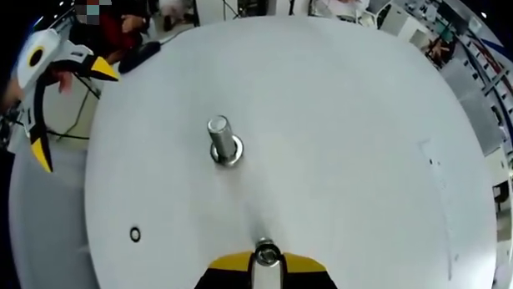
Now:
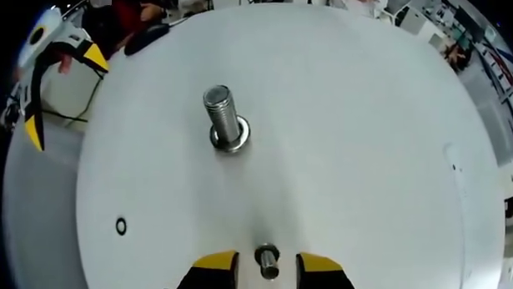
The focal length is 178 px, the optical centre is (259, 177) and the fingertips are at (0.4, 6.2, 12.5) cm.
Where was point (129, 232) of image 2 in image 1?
[143, 240]
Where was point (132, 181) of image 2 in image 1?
[141, 194]
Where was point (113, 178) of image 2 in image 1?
[122, 191]
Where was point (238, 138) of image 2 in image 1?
[234, 153]
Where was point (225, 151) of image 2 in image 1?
[223, 165]
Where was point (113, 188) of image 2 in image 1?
[122, 201]
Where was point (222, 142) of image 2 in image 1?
[221, 157]
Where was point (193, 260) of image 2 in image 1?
[209, 261]
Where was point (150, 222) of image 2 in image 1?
[162, 229]
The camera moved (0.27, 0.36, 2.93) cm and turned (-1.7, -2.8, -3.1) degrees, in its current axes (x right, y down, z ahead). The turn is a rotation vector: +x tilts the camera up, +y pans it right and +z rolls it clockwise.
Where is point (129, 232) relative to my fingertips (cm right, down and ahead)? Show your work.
Same point in image 1: (143, 240)
Lens distortion: too large to triangulate
Estimated depth ≈ 14.2 cm
Right of the camera ≈ -13.6 cm
Down from the camera ≈ 5.7 cm
From the fingertips = (right, down, depth) - fingertips = (-13.6, 5.7, 14.2) - (0.4, 6.2, 12.5) = (-14.0, -0.5, 1.7) cm
Between the fingers? no
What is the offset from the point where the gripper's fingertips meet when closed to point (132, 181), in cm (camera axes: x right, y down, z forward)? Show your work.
Same point in image 1: (141, 194)
Lens distortion: too large to triangulate
Estimated depth ≈ 15.6 cm
Right of the camera ≈ -13.8 cm
Down from the camera ≈ 0.4 cm
From the fingertips = (right, down, depth) - fingertips = (-13.8, 0.4, 15.6) - (0.4, 6.2, 12.5) = (-14.2, -5.8, 3.1) cm
Between the fingers? no
